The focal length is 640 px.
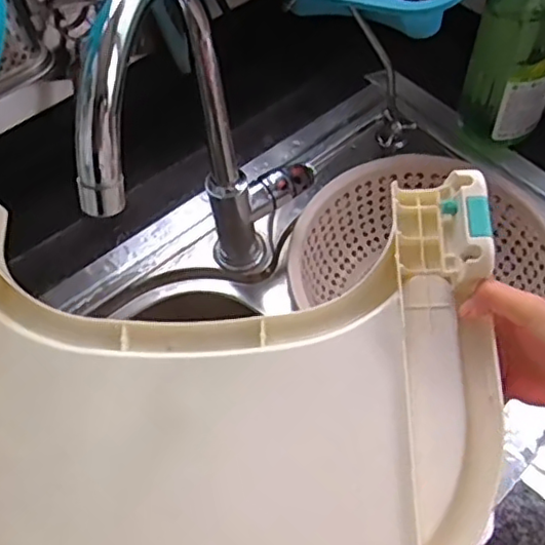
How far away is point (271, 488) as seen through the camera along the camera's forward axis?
45.1cm

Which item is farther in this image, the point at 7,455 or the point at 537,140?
the point at 537,140

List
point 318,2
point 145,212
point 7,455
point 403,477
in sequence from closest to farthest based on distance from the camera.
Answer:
point 403,477, point 7,455, point 318,2, point 145,212

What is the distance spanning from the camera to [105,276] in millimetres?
702

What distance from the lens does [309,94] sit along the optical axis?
833 millimetres

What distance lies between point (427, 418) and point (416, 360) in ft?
0.13

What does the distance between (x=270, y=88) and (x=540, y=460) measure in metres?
0.58

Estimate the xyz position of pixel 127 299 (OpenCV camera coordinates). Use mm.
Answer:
(-151, 27, 696)

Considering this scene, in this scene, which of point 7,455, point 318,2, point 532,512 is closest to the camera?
point 7,455

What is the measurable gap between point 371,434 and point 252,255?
12.75 inches

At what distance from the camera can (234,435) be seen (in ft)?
1.50

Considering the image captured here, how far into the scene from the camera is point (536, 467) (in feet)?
1.85

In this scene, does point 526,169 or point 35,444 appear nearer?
point 35,444

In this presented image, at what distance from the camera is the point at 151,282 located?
0.70 meters

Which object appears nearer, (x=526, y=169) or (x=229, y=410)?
(x=229, y=410)

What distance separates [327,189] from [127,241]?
234 mm

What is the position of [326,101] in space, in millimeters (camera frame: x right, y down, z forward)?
(75, -232, 847)

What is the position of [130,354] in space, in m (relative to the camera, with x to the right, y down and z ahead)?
(-0.100, 0.058, 0.474)

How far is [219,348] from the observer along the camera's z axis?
469mm

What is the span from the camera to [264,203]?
0.66 metres

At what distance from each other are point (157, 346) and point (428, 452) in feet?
0.67

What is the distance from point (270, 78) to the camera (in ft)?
2.86

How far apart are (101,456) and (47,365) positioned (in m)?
0.07
